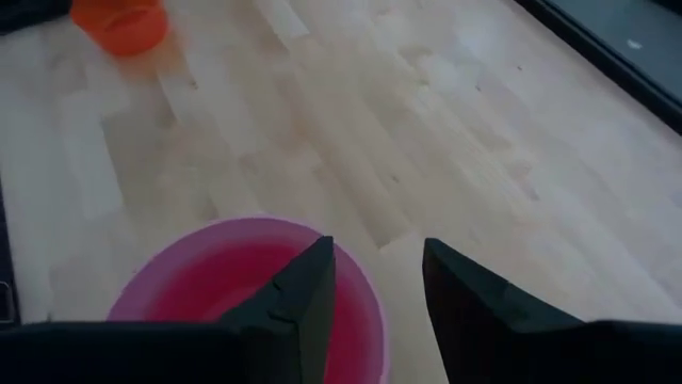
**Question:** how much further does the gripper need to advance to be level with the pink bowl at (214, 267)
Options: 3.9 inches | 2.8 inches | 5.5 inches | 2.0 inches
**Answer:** 3.9 inches

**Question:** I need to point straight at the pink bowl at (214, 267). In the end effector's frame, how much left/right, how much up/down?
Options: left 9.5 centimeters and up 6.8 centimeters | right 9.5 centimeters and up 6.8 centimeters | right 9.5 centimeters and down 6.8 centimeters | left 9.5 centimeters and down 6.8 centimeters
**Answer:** left 9.5 centimeters and down 6.8 centimeters

